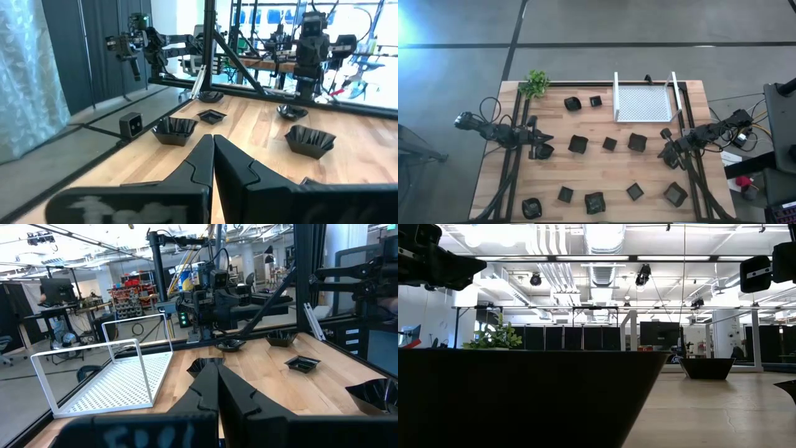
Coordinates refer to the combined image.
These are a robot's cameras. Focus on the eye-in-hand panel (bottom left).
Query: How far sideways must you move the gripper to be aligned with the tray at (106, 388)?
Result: 217 mm to the left
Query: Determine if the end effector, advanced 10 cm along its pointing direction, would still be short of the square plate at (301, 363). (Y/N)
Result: Y
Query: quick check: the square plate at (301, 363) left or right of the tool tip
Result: Right
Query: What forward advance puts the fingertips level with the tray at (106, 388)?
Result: 276 mm
